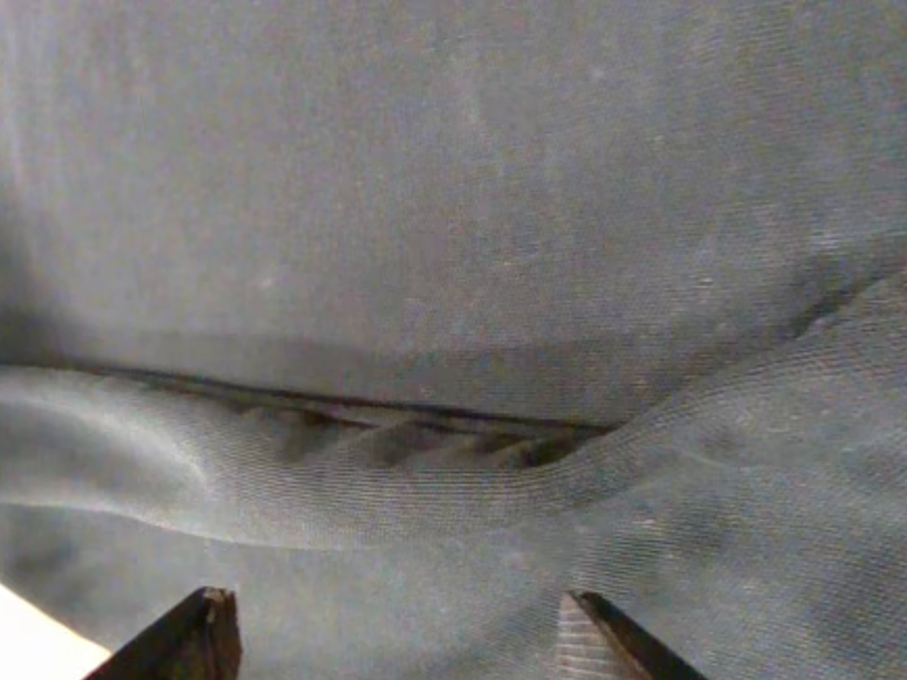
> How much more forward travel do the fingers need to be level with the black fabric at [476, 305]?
6.5 cm
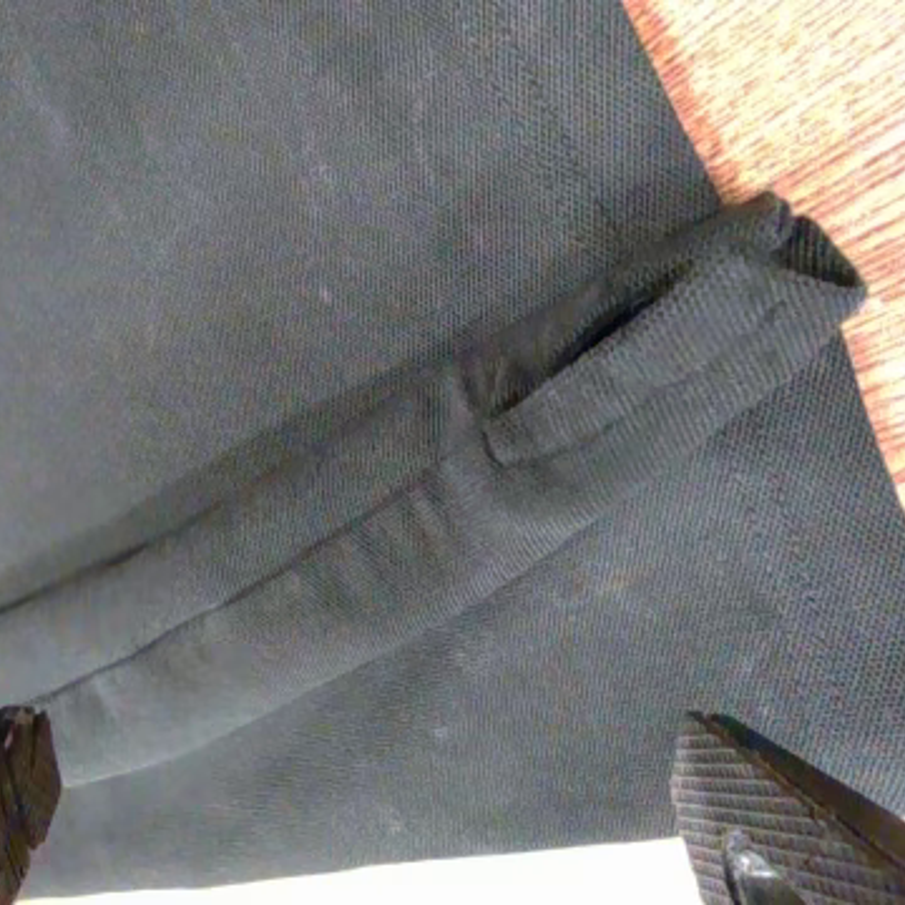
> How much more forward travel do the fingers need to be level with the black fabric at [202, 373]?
8.5 cm
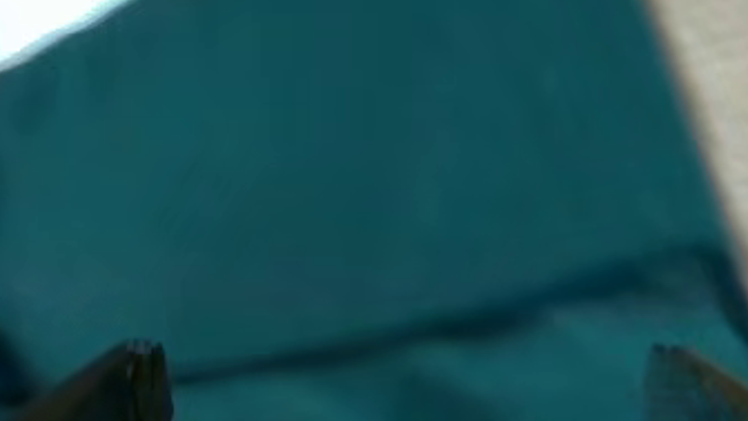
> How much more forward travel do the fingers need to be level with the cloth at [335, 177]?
17.9 cm
